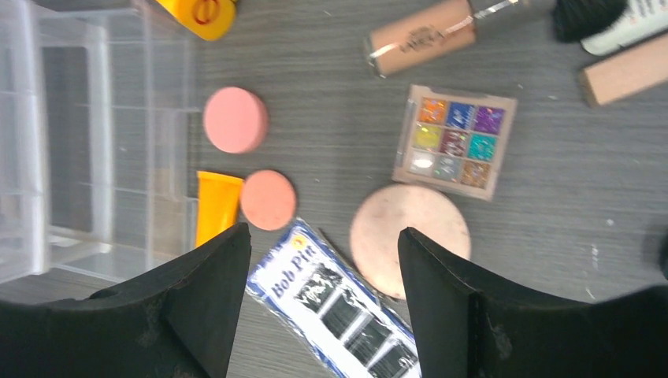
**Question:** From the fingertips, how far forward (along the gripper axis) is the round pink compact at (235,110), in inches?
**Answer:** 6.0

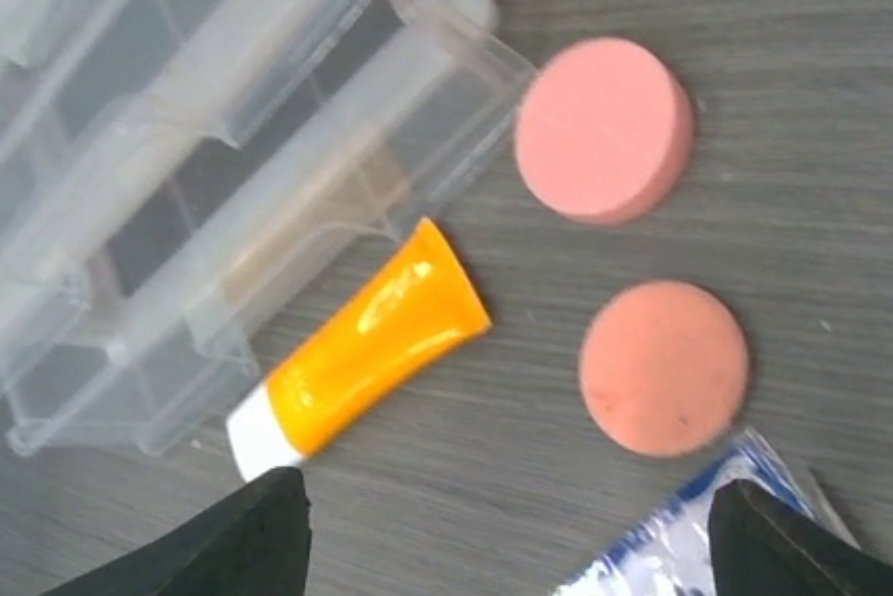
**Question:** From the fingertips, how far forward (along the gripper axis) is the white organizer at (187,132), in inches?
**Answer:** 6.2

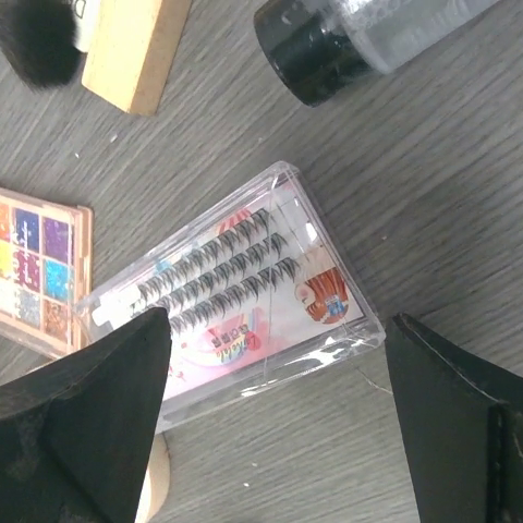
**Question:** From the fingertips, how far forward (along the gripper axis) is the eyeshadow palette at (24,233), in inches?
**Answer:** 2.5

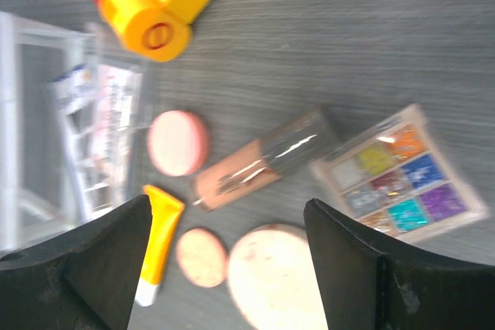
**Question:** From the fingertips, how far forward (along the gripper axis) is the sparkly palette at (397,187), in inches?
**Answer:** 0.9

